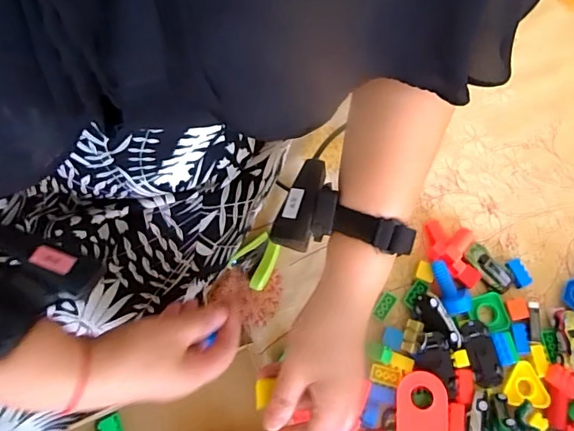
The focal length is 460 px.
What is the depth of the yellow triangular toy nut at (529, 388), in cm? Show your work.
Endpoints: (521, 359), (521, 405)
True size ~ 4.9 cm
Apparent size = 405 - 359 = 46 px
Distance from the camera = focal length * true size / apparent size = 460 * 4.9 / 46 = 49.0 cm
